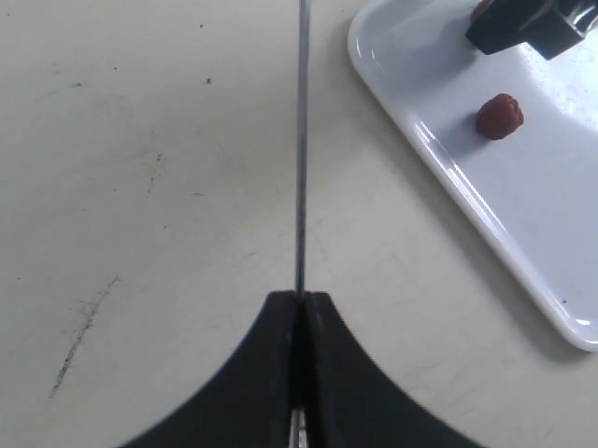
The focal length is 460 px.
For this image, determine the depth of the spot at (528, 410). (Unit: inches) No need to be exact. 11in
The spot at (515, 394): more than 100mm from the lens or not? Yes
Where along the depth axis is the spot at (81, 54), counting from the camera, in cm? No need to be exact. 26cm
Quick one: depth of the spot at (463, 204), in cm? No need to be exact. 28cm
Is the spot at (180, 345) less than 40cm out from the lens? Yes
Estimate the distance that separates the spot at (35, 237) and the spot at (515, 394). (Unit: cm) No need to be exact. 29cm
